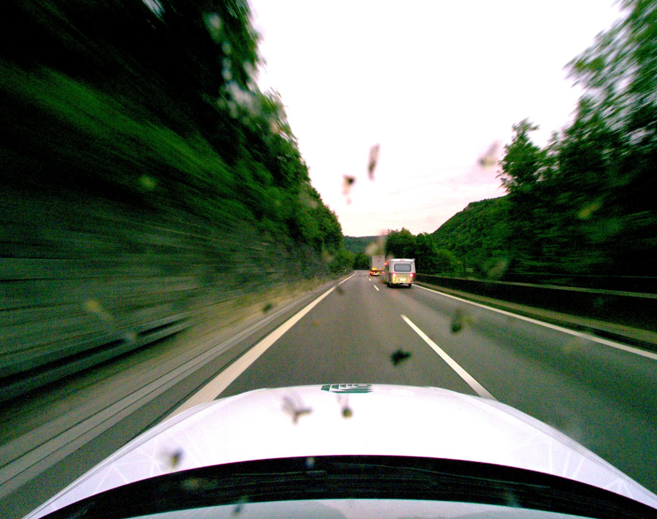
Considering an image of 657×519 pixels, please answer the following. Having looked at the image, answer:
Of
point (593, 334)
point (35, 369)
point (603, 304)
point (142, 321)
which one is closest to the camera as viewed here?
point (35, 369)

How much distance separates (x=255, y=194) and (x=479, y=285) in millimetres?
11709

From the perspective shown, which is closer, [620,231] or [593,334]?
[593,334]

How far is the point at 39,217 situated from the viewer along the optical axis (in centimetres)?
409

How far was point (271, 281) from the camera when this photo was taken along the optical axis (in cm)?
1335

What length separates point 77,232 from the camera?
4.62m

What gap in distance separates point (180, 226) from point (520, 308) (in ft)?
34.5

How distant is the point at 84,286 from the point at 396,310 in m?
8.84

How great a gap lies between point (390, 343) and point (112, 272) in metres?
4.95

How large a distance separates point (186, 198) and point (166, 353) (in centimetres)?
448

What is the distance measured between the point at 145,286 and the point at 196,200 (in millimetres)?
3926

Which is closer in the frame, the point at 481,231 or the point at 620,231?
the point at 620,231

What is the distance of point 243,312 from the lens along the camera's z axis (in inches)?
360

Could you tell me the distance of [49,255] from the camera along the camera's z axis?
404 cm

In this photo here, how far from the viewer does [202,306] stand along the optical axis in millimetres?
7143

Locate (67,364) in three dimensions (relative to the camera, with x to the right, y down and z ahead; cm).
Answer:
(-282, 113, 348)

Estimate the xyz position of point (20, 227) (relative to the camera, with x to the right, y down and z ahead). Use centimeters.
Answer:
(-358, -36, 381)

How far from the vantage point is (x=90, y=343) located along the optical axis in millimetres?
3808

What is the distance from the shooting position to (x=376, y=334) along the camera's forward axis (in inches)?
277

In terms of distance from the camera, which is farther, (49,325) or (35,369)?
(49,325)

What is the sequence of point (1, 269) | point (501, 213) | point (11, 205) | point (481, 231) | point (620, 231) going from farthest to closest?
point (481, 231) > point (501, 213) > point (620, 231) > point (11, 205) > point (1, 269)

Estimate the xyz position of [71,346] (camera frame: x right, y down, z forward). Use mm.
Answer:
(-3037, 1019, 3807)

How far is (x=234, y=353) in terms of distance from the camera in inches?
224
